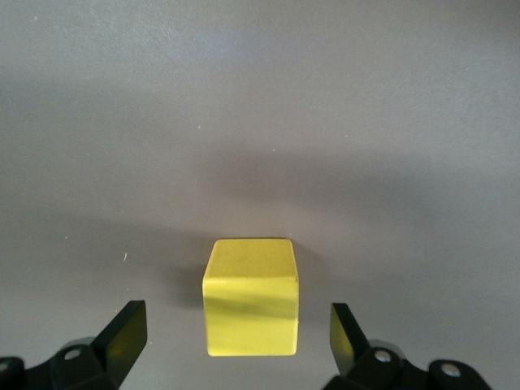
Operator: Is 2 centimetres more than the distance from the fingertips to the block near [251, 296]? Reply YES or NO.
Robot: YES
